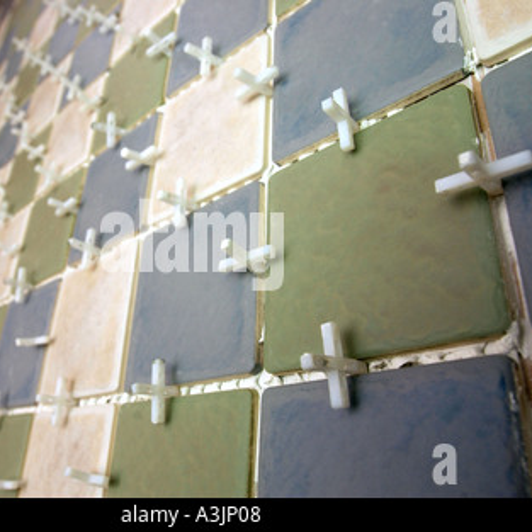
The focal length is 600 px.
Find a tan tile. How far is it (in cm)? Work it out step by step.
Pixel: (211, 136)
Edge pixels: (157, 220), (266, 36)
Size in the image = √((266 − 157)² + (220 − 36)²) = 214 px
Actual size ≈ 13.0 cm
Depth = focal length × actual size / size in the image = 600 × 13.0 / 214 = 36.4 cm
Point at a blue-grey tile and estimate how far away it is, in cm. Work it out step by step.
Pixel: (398, 434)
Edge pixels: (262, 447), (517, 424)
Size in the image = √((517 − 262)² + (447 − 424)²) = 256 px
Actual size ≈ 9.4 cm
Depth = focal length × actual size / size in the image = 600 × 9.4 / 256 = 22.0 cm
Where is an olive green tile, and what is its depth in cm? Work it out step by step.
Pixel: (384, 243)
Edge pixels: (293, 369), (469, 97)
Size in the image = √((469 − 293)² + (369 − 97)²) = 324 px
Actual size ≈ 13.3 cm
Depth = focal length × actual size / size in the image = 600 × 13.3 / 324 = 24.6 cm
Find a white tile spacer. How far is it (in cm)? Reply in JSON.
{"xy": [485, 172], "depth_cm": 21.1}
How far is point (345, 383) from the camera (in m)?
0.238
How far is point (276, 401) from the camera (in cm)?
26.7
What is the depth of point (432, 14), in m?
0.270
